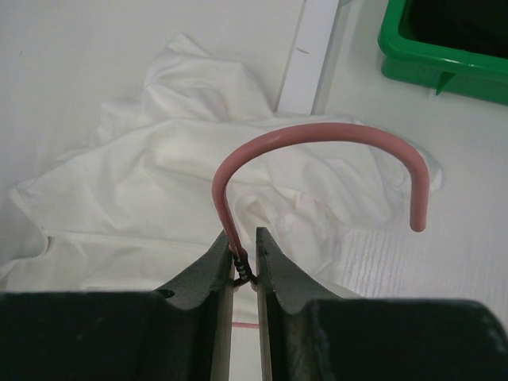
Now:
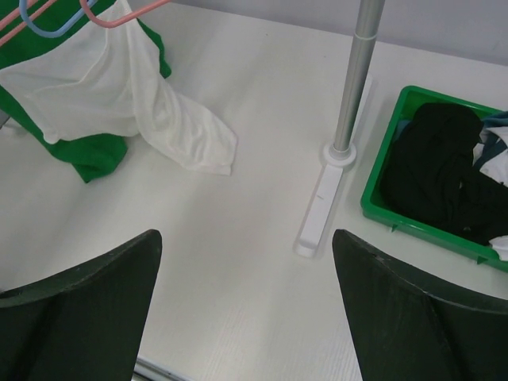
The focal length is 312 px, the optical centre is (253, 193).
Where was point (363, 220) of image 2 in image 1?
[382, 81]
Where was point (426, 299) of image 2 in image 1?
on the gripper
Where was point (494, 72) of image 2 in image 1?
out of view
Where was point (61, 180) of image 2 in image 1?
out of view
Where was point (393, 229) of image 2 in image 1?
[438, 91]
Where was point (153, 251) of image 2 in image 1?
on the gripper
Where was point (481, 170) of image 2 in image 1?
out of view
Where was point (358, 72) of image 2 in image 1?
out of view
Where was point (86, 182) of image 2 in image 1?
out of view
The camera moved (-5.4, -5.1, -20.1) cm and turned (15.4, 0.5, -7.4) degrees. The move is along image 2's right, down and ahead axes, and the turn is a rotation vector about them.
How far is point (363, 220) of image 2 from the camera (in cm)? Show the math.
Match in image 1: (382, 81)
Lens distortion: small
Without the rotation = (382, 81) rotated by (-15.4, -0.5, 7.4) degrees = (380, 185)
Shift in y = 185 - 220 = -35 px
Pixels from centre = 185 - 193 = -8 px
Depth = (focal length * move down - pixels from centre * move ahead) / shift = (312 * (-5.1) - (-8) * (-20.1)) / (-35) = (-1591.2 - 160.8) / (-35) = -1752 / (-35) = 50.1 cm
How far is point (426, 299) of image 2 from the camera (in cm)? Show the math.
Match in image 1: it moves with the camera, so can't triangulate
Estimated depth ≈ 7.3 cm
